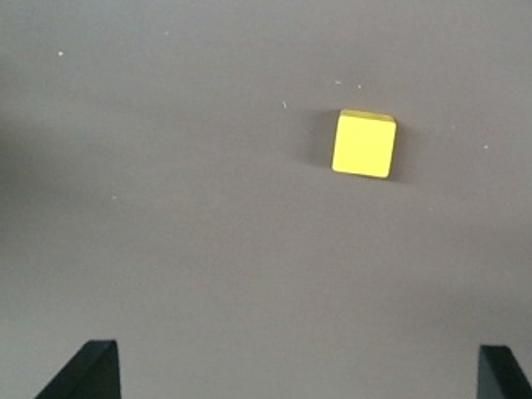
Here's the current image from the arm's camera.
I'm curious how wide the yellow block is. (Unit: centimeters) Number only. 4.9
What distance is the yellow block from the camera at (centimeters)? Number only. 53.0
